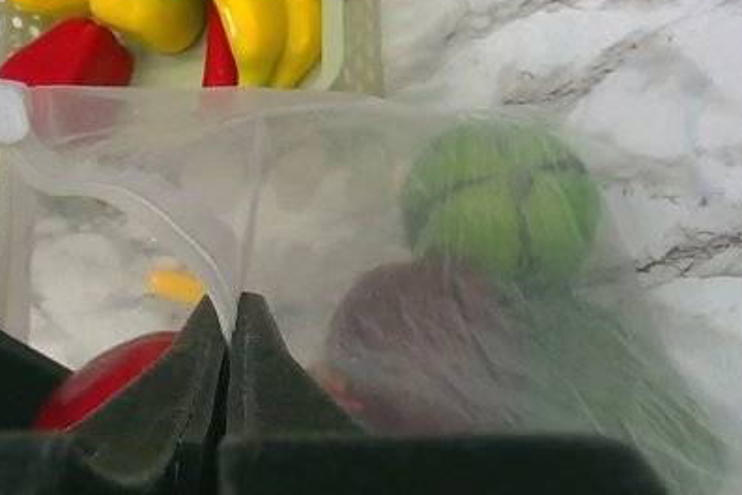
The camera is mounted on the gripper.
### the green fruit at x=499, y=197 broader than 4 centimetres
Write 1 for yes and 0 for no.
1

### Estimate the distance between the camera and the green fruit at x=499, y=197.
34.1 centimetres

